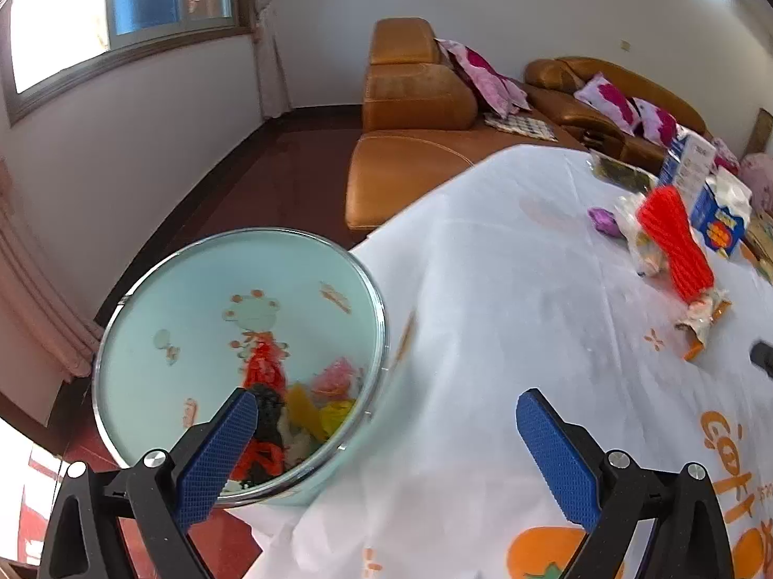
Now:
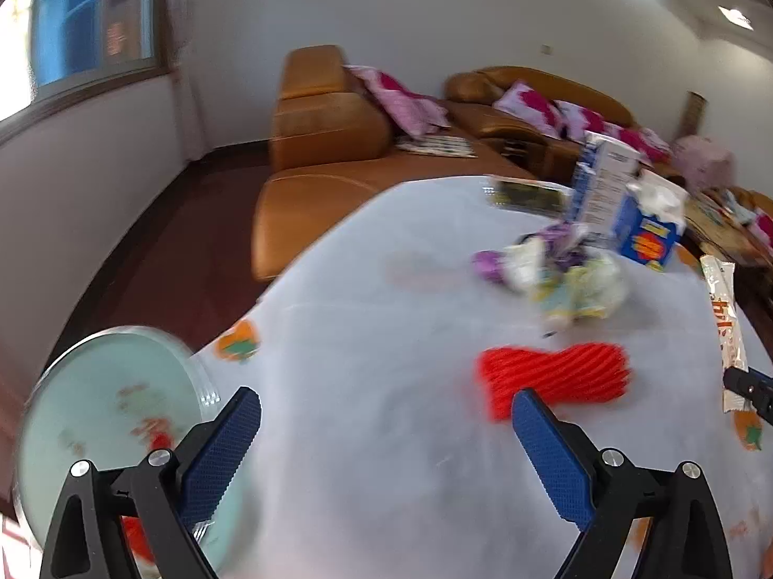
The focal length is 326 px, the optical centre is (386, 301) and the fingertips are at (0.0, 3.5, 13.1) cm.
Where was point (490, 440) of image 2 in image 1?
[619, 343]
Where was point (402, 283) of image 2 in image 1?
[535, 219]
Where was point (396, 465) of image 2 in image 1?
[555, 347]
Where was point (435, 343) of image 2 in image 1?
[568, 265]
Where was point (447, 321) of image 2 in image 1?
[574, 252]
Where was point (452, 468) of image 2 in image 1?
[594, 357]
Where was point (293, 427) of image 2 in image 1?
[465, 308]
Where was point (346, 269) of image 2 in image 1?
[489, 200]
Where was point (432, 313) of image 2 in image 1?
[562, 244]
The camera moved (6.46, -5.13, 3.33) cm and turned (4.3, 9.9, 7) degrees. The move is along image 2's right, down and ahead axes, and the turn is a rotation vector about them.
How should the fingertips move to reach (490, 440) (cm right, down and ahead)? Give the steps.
In image 1: (619, 343)
Lens distortion: too large to triangulate
Depth ≈ 16.1 cm
Right of the camera ≈ 5.8 cm
Down from the camera ≈ 7.6 cm
From the fingertips = (right, down, depth) − fingertips = (5.8, 7.6, 16.1) − (0.0, 3.5, 13.1) = (5.8, 4.1, 3.0) cm
Would the fingertips close on that exact spot? no
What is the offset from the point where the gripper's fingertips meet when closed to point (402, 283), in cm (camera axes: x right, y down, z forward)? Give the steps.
In image 1: (535, 219)
Lens distortion: too large to triangulate
Depth ≈ 24.8 cm
Right of the camera = (x − centre x) × depth / focal length = (402 − 386) × 24.8 / 326 = 1.2 cm
Down from the camera = (y − centre y) × depth / focal length = (283 − 301) × 24.8 / 326 = -1.4 cm
From the fingertips = (right, down, depth) − fingertips = (1.2, -1.4, 24.8) − (0.0, 3.5, 13.1) = (1.2, -4.9, 11.7) cm
Would the fingertips close on that exact spot? no
